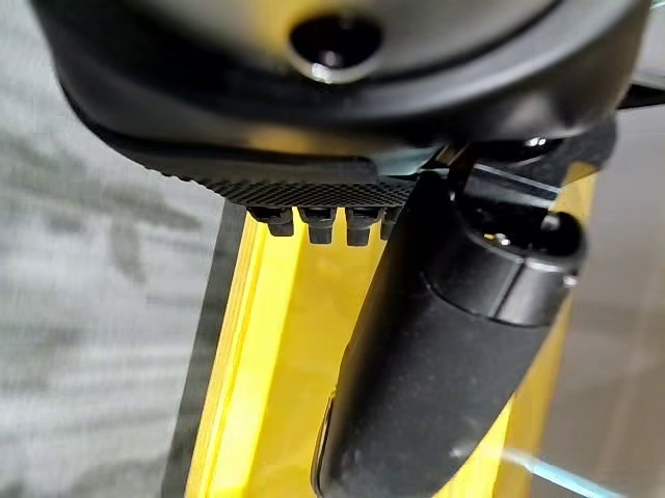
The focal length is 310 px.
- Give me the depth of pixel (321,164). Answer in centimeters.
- approximately 6.2 centimeters
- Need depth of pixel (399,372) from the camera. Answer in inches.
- approximately 2.7 inches
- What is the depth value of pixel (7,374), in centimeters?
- approximately 45.7 centimeters
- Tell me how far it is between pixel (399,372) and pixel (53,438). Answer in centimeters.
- approximately 70.6 centimeters
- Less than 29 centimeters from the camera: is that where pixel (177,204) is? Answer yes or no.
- no
